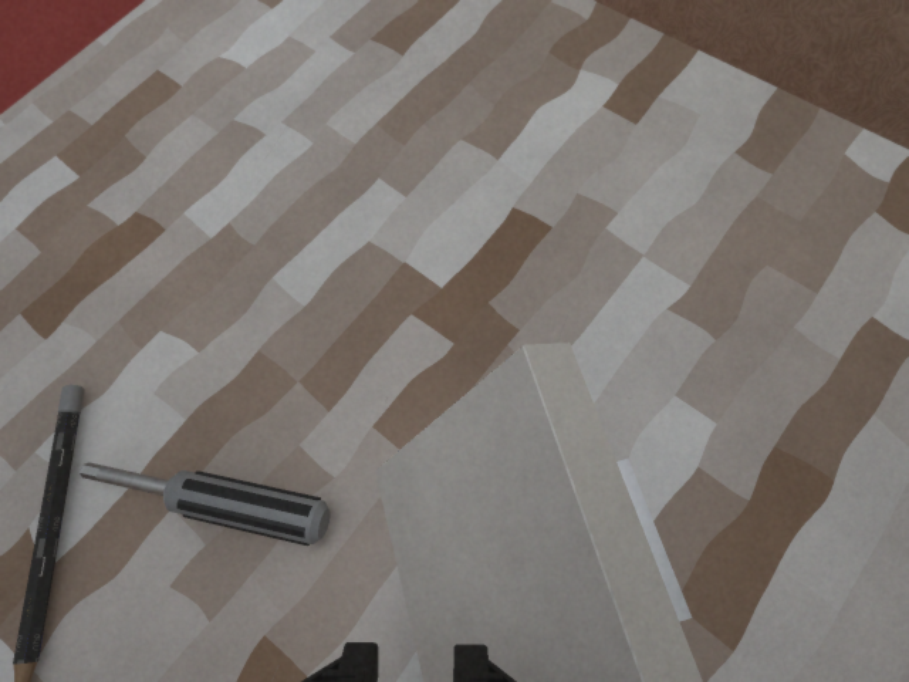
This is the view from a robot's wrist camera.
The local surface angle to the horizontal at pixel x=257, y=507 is 8 deg.
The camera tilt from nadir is 22 deg.
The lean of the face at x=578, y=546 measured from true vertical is 34 deg.
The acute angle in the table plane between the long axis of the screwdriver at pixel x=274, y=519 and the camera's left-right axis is 12 deg.
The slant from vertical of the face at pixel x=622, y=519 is 56 deg.
